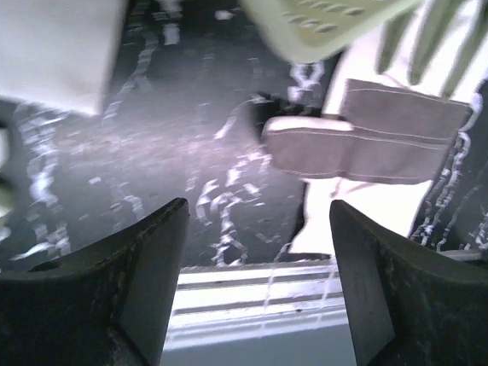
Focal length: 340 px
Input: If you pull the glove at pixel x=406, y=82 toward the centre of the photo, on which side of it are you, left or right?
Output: left
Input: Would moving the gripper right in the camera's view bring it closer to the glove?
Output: yes
